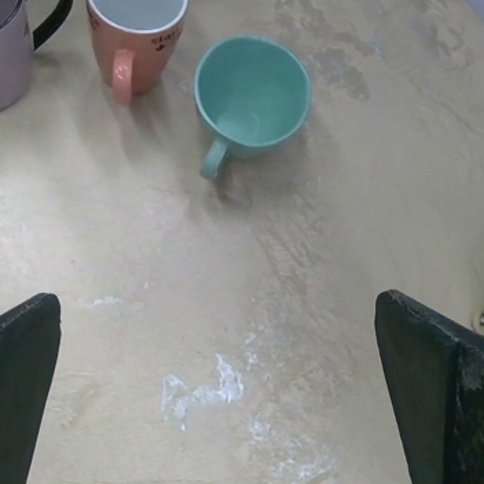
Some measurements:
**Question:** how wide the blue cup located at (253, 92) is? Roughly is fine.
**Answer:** Around 8 cm, I'd say.

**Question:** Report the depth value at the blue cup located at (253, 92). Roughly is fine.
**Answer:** Approximately 43 cm.

